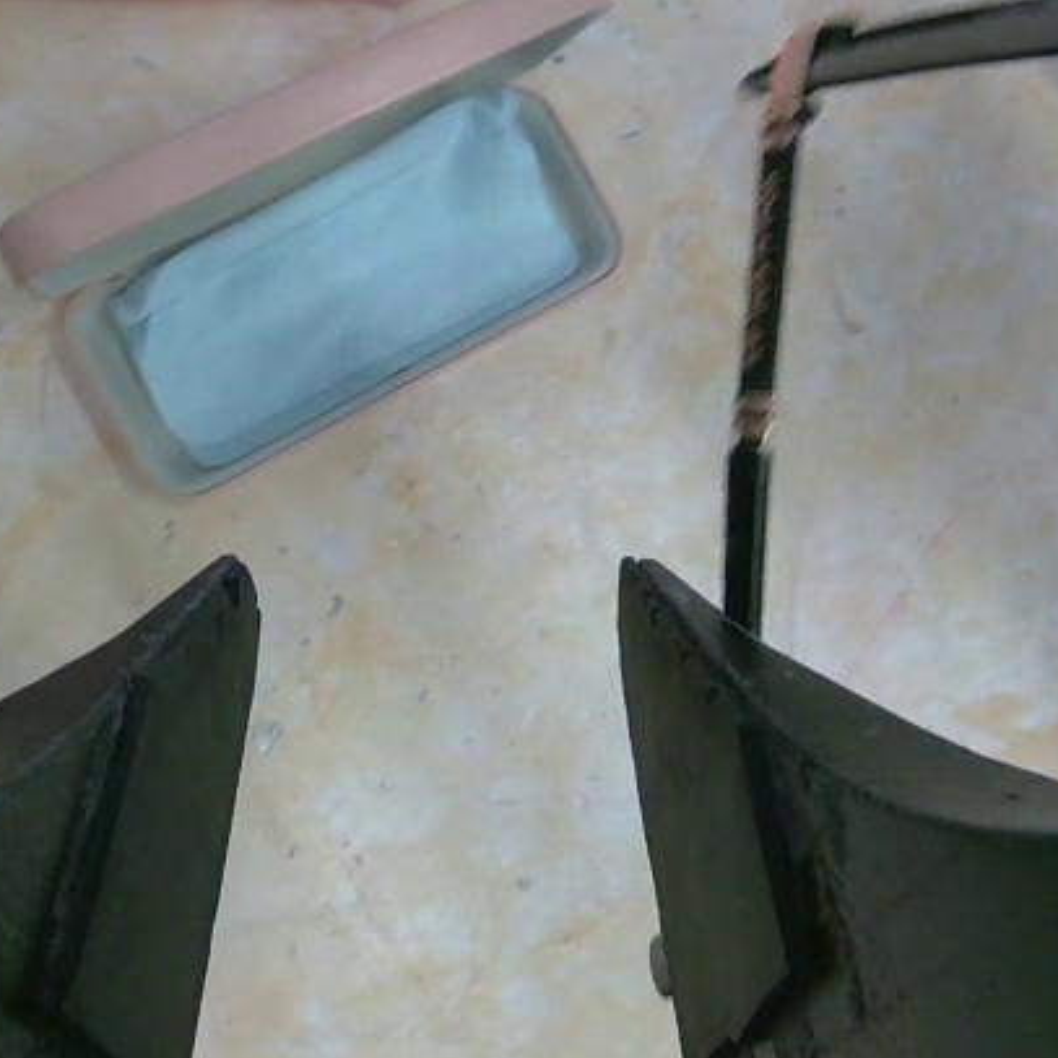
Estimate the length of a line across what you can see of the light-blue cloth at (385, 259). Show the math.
True span ≈ 13.5 cm
Opposite edges: (149, 389), (542, 174)
Span in the image = √((542 - 149)² + (389 - 174)²) = 448 px
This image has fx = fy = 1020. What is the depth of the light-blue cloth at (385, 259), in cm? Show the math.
Depth = focal length · true span / span in the image = 1020 · 13.5 / 448 = 30.7 cm
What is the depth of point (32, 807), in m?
0.070
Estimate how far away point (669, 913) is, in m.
0.116
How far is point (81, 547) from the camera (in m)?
0.293
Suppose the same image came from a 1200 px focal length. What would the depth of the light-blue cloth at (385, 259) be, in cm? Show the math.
Depth = focal length · true span / span in the image = 1200 · 13.5 / 448 = 36.2 cm
